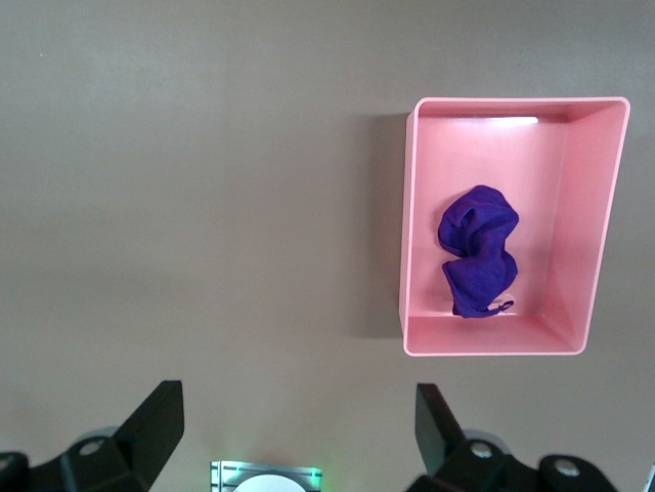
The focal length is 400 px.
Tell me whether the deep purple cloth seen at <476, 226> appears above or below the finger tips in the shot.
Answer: above
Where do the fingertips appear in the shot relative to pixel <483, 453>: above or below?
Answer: above
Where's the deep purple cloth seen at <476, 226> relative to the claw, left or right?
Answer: right
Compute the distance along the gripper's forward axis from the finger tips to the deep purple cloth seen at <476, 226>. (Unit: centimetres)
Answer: 37.4
